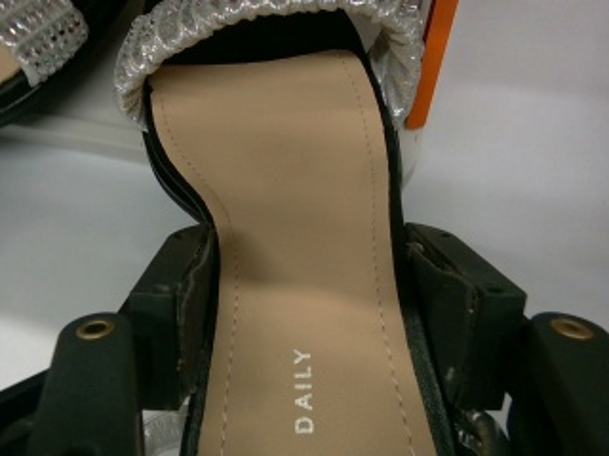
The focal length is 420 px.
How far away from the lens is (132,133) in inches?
6.74

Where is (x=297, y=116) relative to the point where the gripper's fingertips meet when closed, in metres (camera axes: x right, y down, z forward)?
(-0.002, -0.038, 0.006)

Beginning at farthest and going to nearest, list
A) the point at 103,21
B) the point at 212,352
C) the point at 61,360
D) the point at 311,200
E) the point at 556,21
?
the point at 556,21, the point at 103,21, the point at 311,200, the point at 212,352, the point at 61,360

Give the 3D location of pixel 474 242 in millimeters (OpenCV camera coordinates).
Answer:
(63, 5, 158)

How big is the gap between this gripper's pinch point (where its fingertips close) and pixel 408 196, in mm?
70

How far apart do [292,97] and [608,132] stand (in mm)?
132

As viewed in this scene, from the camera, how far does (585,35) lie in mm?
192

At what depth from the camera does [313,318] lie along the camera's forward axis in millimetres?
86

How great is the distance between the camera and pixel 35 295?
0.156 metres

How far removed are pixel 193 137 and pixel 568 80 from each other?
0.161m

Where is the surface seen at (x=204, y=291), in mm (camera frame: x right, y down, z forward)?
(-20, 13, 83)

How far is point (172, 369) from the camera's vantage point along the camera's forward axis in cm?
7.0

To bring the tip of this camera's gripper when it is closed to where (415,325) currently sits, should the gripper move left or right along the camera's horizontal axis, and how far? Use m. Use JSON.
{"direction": "right", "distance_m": 0.022}

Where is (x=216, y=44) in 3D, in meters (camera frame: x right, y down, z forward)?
(-0.032, -0.065, 0.145)

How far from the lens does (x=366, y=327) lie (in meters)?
0.084

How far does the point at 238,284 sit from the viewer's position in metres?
0.090

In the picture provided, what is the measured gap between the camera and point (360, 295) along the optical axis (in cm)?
8.9

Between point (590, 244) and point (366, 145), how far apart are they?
0.102 m

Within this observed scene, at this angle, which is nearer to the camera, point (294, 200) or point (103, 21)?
point (294, 200)

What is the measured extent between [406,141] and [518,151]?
47mm

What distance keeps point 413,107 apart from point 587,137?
73 mm

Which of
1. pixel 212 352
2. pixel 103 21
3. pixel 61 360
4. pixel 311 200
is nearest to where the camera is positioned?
pixel 61 360

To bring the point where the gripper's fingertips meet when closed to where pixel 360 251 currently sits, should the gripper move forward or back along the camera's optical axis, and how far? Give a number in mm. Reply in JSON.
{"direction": "back", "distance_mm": 19}

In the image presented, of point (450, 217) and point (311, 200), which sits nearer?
point (311, 200)

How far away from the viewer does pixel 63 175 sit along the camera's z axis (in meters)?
0.176

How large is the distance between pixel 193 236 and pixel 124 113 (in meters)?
0.070
